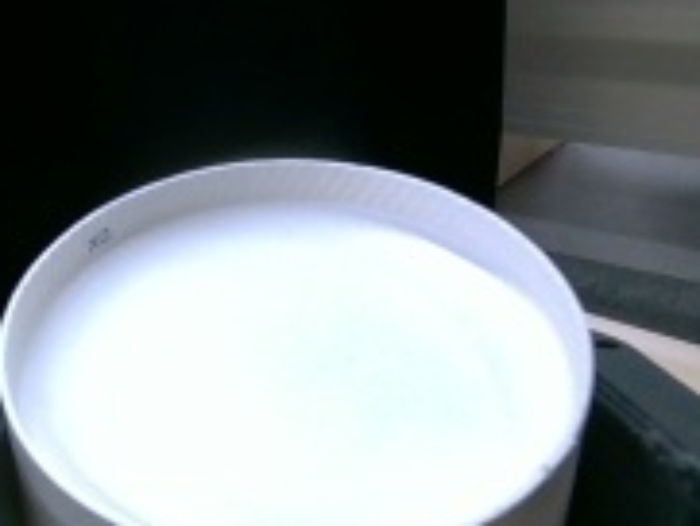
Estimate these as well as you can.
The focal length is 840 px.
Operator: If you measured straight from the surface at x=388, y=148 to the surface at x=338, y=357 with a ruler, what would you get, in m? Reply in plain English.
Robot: The surface at x=388, y=148 and the surface at x=338, y=357 sit about 1.21 m from each other.
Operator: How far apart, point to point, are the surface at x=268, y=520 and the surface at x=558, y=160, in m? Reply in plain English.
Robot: The real-world distance between the surface at x=268, y=520 and the surface at x=558, y=160 is approximately 2.30 m.
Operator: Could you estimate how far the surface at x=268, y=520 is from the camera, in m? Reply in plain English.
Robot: The depth at the surface at x=268, y=520 is 0.07 m.
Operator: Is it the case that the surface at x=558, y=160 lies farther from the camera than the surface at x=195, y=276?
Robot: yes
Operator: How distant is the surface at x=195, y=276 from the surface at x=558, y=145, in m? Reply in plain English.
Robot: Measured point to point, the surface at x=558, y=145 and the surface at x=195, y=276 are 2.32 m apart.
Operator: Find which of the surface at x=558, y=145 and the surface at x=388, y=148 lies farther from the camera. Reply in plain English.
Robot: From the camera's viewpoint, the farther of the surface at x=558, y=145 and the surface at x=388, y=148 is the surface at x=558, y=145.
